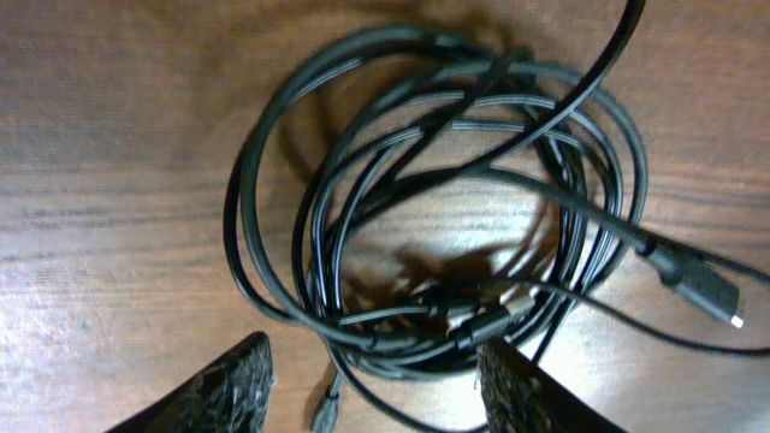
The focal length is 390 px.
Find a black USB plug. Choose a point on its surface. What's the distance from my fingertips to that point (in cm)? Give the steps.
Where the fingertips would meet: at (382, 355), depth ≈ 9.5 cm
Black USB plug: at (699, 284), depth ≈ 10.7 cm
Forward = object depth - fingertip depth = 10.7 - 9.5 = 1.2 cm
Right of the fingertips ≈ 8.8 cm
Down from the fingertips ≈ -1.5 cm
Straight-line distance = sqrt(forward^2 + right^2 + down^2) = sqrt(1.2^2 + 8.8^2 + (-1.5)^2) = 9.0 cm
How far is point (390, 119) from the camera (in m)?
0.125
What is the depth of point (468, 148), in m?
0.135
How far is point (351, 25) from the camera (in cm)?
11.2
